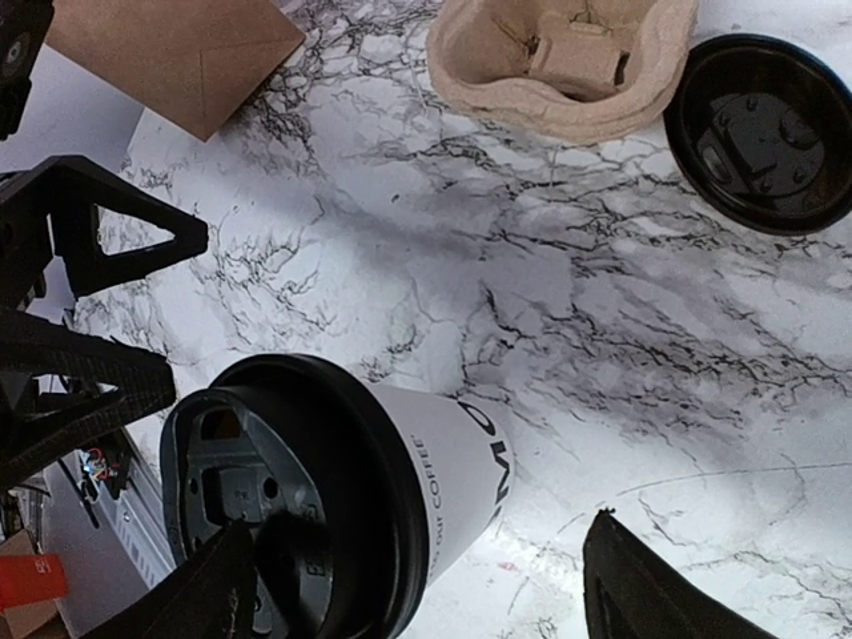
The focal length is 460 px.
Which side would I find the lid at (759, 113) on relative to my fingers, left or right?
Right
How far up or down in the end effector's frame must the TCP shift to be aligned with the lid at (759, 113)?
4.0 inches up
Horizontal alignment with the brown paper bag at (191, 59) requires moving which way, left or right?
Left
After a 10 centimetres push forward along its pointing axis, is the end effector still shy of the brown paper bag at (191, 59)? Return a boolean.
True
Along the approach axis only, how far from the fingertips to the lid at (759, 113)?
4.1 inches
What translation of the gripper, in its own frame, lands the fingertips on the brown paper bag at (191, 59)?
6.4 inches to the left / 5.4 inches up / 10.3 inches forward
